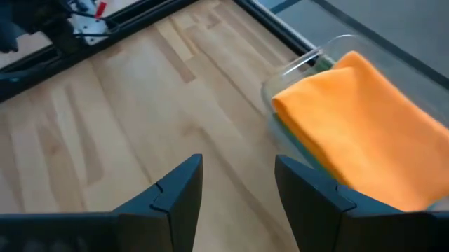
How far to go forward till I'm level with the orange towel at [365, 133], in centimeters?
approx. 16.6 cm
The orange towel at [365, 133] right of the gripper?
yep
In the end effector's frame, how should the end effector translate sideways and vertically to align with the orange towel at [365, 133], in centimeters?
right: 16.6 cm; down: 5.3 cm
